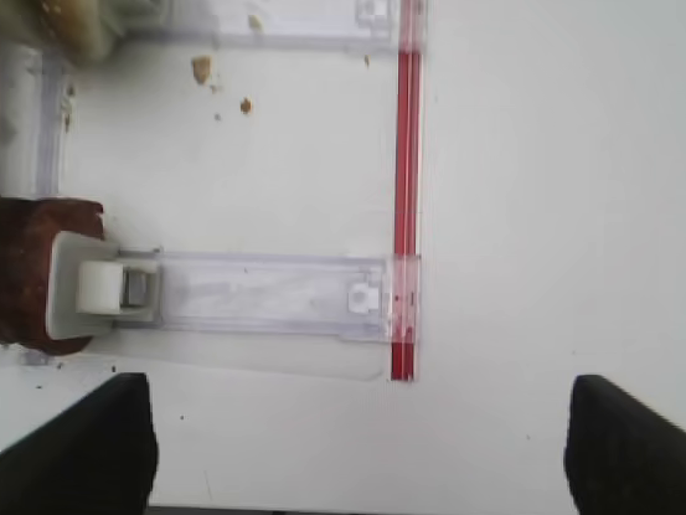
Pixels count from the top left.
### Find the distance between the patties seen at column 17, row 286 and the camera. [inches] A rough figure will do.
8in

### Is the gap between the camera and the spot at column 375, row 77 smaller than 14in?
yes

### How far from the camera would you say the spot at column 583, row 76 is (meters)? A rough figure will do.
0.27m

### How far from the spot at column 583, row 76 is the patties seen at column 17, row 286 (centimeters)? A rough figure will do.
25cm

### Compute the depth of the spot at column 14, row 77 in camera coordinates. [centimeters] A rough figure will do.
28cm

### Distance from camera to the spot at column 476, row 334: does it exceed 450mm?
no

